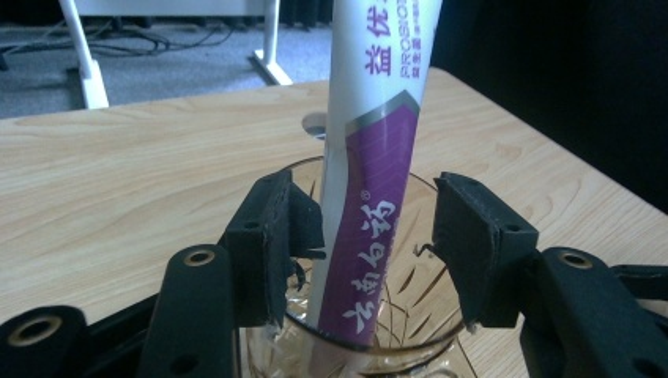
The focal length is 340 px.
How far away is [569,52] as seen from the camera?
41.26 inches

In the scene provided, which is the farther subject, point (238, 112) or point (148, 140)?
point (238, 112)

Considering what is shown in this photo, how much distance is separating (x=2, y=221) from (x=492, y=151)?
397mm

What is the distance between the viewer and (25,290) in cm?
17.2

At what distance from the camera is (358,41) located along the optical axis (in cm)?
7.9

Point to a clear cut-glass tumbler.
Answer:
(410,314)

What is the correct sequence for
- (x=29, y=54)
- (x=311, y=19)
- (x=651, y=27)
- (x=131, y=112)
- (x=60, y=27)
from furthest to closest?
1. (x=311, y=19)
2. (x=60, y=27)
3. (x=29, y=54)
4. (x=651, y=27)
5. (x=131, y=112)

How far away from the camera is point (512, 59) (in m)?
1.205

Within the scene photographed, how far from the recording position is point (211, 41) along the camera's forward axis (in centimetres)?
180.8

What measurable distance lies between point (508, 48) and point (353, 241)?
1.379 meters

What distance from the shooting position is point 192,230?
0.713ft

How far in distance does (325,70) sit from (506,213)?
6.068ft

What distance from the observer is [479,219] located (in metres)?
0.080

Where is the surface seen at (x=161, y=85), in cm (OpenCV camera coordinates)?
(-72.3, -43.4, 142.6)

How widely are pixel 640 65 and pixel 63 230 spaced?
4.142 feet

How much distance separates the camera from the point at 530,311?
0.072 metres

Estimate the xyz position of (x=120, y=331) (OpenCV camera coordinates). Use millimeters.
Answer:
(-38, 25, 60)

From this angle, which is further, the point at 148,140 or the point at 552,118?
the point at 552,118
